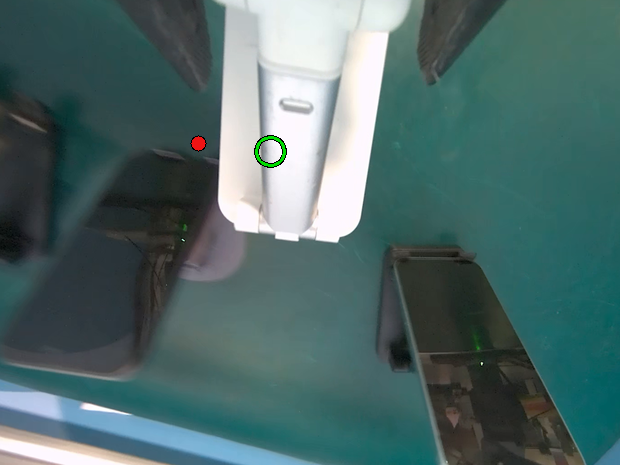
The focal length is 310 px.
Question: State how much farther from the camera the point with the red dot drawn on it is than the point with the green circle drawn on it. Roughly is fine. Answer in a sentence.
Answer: Measured from the camera, the point with the red dot drawn on it sits behind the point with the green circle drawn on it by 0.15 meters.

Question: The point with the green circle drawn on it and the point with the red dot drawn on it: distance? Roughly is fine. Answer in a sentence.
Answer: As the crow flies, the point with the green circle drawn on it to the point with the red dot drawn on it is 0.17 meters.

